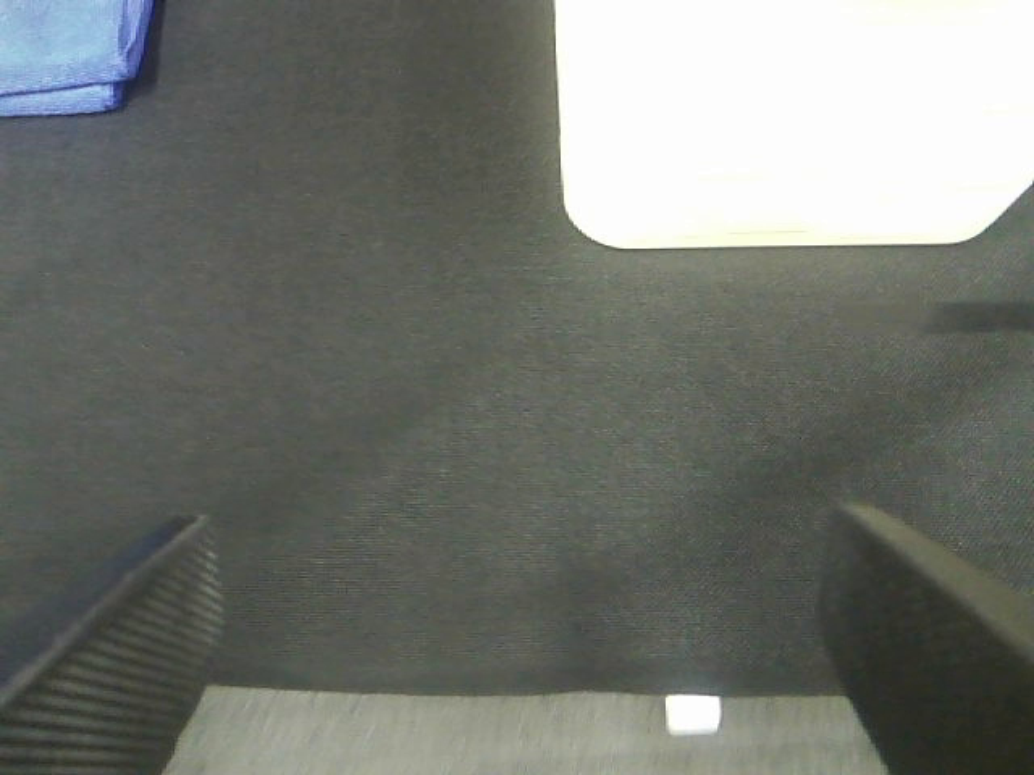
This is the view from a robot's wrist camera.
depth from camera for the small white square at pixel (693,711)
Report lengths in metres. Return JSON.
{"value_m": 0.30}
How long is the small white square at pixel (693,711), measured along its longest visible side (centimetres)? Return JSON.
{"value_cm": 2}
